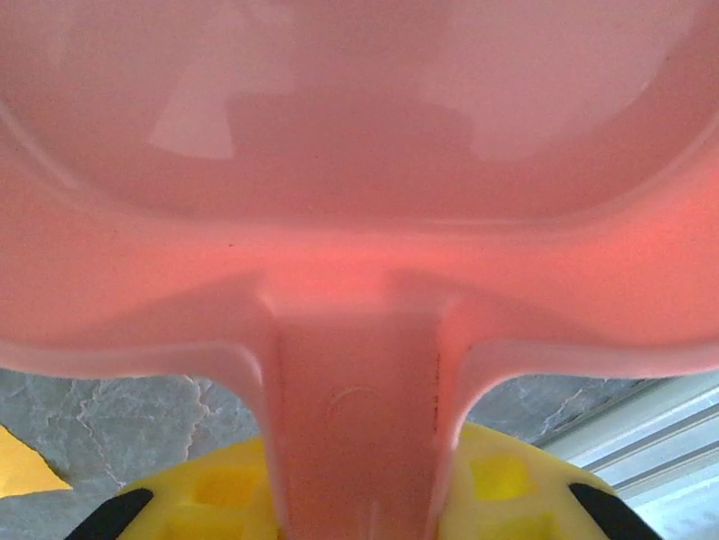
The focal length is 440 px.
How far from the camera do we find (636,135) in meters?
0.073

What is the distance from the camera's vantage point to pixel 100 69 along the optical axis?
7.1 centimetres

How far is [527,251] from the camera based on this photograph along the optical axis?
7.1cm

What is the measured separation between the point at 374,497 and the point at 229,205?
52 mm

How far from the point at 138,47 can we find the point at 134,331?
4.5 cm

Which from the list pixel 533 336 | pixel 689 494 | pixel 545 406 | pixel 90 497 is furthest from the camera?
pixel 689 494

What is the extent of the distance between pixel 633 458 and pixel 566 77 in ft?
0.609

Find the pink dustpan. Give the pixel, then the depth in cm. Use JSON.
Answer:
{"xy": [360, 169], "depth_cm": 7.5}

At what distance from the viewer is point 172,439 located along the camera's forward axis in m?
0.159

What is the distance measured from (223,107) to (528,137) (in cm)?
5.1

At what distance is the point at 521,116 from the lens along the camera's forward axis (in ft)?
0.240

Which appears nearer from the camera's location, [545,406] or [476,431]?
[476,431]

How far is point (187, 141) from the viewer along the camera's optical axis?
2.92 inches

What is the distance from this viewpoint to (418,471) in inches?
2.48

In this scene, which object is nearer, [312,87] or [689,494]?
[312,87]

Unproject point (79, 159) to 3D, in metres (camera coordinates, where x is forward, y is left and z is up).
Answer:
(0.075, 0.047, 0.019)

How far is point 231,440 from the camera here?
0.161m

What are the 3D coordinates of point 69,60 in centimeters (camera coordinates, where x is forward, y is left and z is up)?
(7.1, 4.6, 3.4)

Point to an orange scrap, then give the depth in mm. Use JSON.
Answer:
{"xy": [23, 467], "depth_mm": 166}
